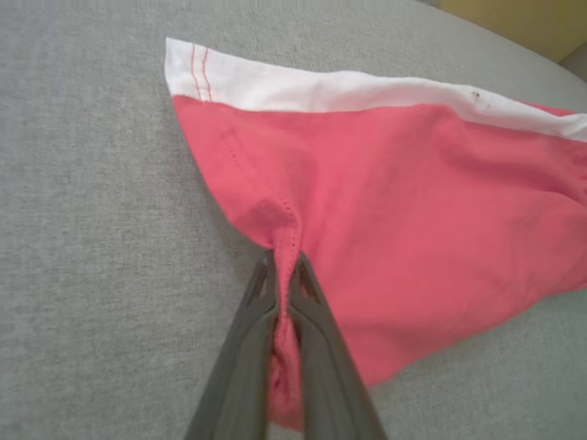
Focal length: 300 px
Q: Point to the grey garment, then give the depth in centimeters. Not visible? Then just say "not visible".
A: not visible
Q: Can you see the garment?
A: yep
